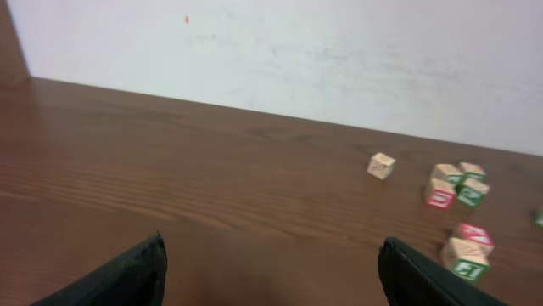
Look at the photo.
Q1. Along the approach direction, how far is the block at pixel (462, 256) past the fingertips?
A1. 145 mm.

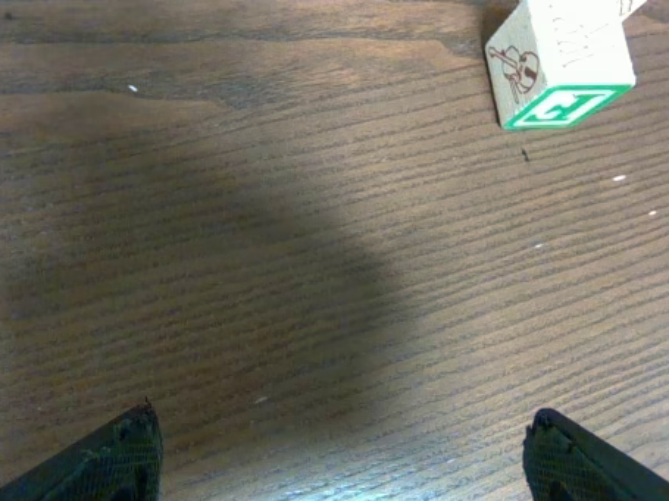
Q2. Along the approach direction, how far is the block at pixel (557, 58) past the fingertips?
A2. 78 mm.

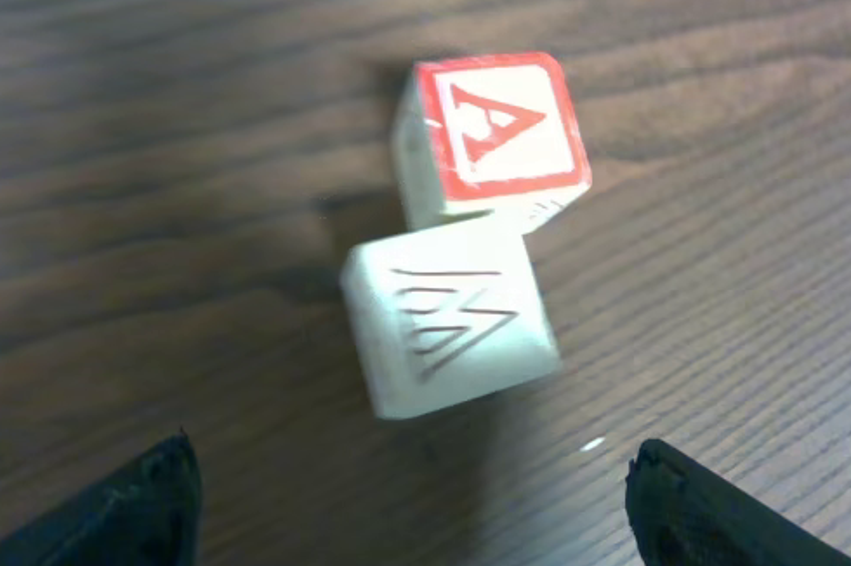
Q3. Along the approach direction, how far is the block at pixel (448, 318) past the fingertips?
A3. 13 mm.

